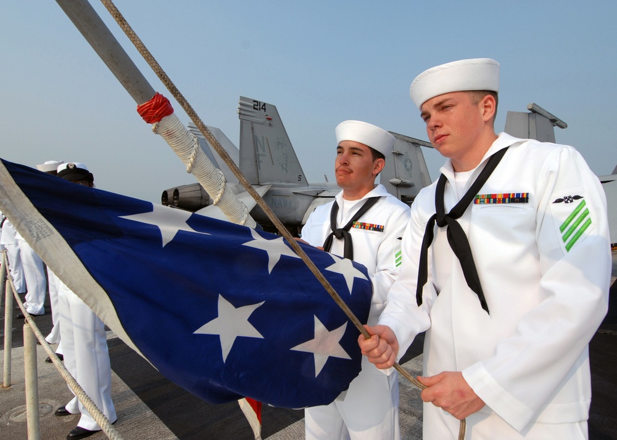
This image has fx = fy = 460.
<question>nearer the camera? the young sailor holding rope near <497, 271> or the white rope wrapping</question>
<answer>The young sailor holding rope near <497, 271> and the white rope wrapping differ in depth, and the closer of them is the young sailor holding rope.</answer>
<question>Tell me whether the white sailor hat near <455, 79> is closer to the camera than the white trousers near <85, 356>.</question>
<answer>Yes.</answer>
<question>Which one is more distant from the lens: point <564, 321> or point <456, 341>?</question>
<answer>Seen from the camera, of point <564, 321> and point <456, 341> the further one is point <456, 341>.</answer>
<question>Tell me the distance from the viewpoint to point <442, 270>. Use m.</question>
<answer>Point <442, 270> sits 1.41m from the camera.</answer>
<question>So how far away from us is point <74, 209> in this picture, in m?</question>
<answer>Point <74, 209> appears at a camera distance of 1.24m.</answer>
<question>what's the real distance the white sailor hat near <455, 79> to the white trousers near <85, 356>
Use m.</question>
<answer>Between the white sailor hat near <455, 79> and the white trousers near <85, 356>, the distance is 2.26m.</answer>
